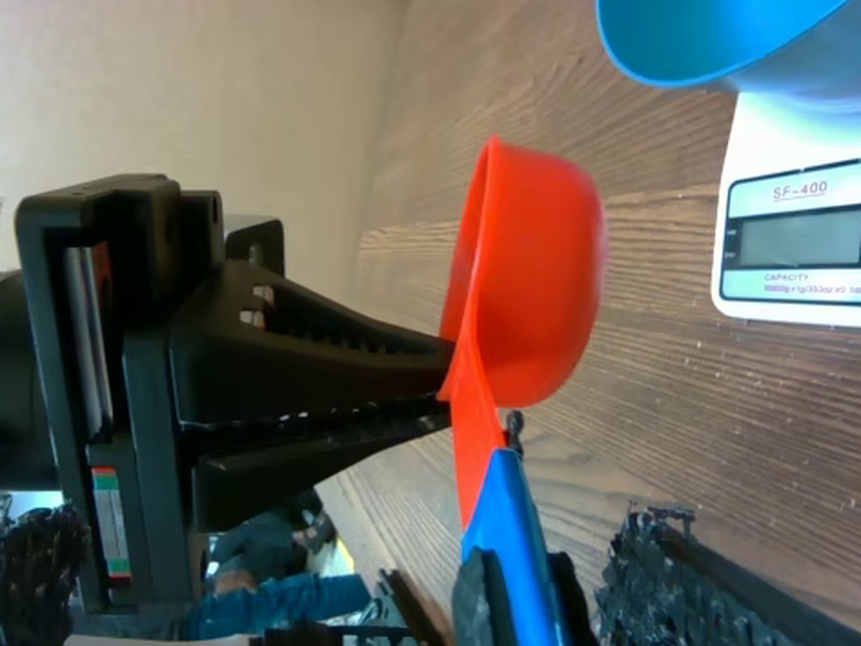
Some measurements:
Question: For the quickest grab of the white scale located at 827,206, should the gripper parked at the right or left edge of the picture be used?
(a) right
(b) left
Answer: (a)

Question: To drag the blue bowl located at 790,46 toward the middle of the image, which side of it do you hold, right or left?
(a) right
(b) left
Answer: (b)

